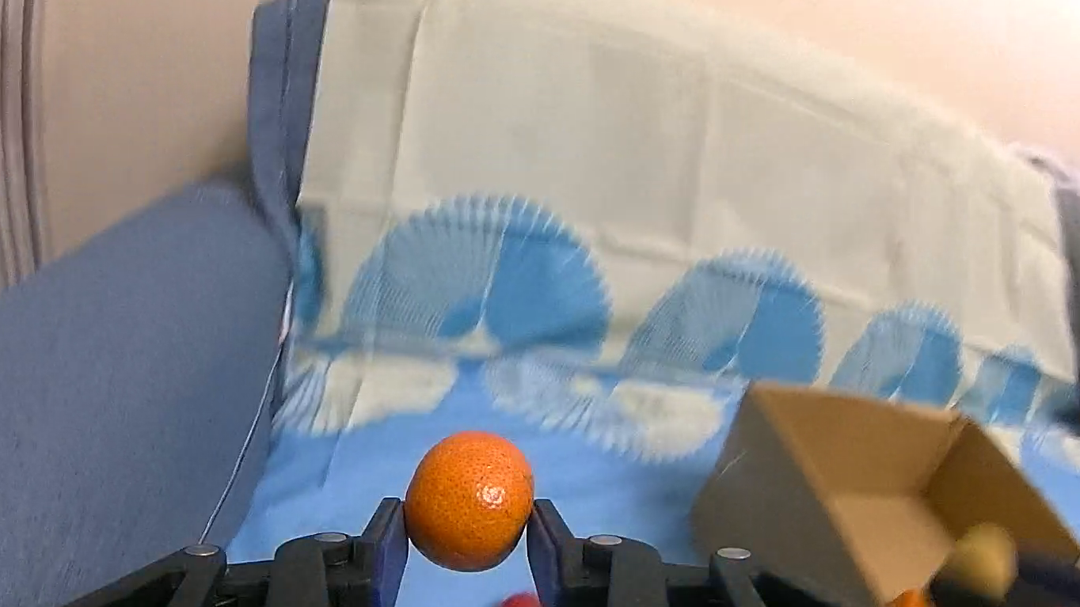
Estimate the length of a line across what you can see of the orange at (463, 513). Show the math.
Real size ≈ 3.6 cm
Edge pixels: (443, 566), (493, 435)
Size in pixels = √((493 - 443)² + (566 - 435)²) = 140 px
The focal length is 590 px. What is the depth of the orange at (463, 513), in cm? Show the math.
Depth = focal length · real size / size in pixels = 590 · 3.6 / 140 = 15.2 cm
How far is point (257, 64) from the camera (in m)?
0.50
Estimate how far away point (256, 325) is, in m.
0.45
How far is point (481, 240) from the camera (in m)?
0.58
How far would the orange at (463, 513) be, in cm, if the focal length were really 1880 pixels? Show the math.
Depth = focal length · real size / size in pixels = 1880 · 3.6 / 140 = 48.3 cm
